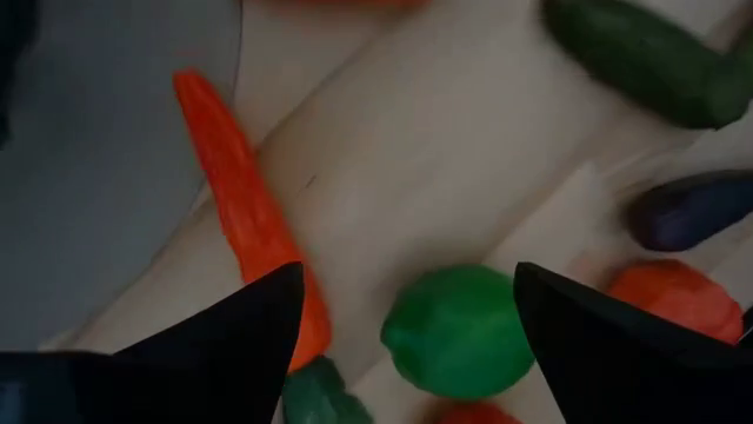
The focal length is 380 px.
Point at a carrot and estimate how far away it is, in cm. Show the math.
Pixel: (254, 227)
Endpoints: (177, 74), (317, 355)
Apparent span = sqrt((317 - 177)**2 + (355 - 74)**2) = 314 px
True span ~ 14.7 cm
Depth = focal length * true span / apparent span = 380 * 14.7 / 314 = 17.8 cm
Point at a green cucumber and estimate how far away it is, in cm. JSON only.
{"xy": [639, 53], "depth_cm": 19.5}
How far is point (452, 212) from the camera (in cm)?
22.5
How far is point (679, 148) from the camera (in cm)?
24.8
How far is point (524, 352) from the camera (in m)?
0.192
